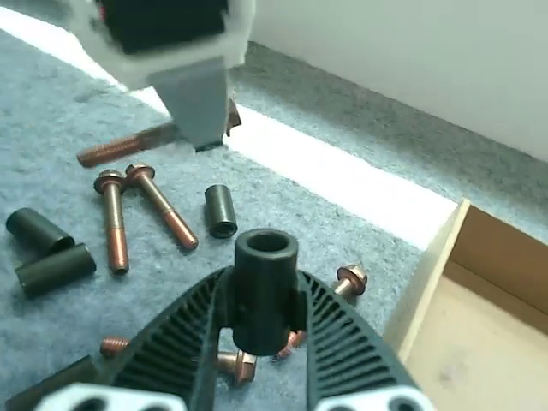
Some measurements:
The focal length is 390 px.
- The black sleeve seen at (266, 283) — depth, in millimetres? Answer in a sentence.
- The camera is 108 mm from the black sleeve seen at (266, 283).
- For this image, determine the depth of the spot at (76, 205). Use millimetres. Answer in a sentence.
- Its depth is about 246 mm.
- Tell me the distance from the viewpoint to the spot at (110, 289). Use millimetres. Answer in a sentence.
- It's 211 mm away.
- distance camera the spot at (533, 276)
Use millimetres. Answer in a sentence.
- Its depth is about 252 mm.
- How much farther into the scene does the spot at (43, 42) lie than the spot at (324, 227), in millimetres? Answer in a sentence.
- It's 99 mm farther away.
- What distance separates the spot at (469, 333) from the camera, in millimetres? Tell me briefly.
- Roughly 238 mm from the viewpoint.
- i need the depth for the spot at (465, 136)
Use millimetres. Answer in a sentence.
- That's 412 mm.
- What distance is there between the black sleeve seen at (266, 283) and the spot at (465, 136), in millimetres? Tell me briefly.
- Estimated: 375 mm.
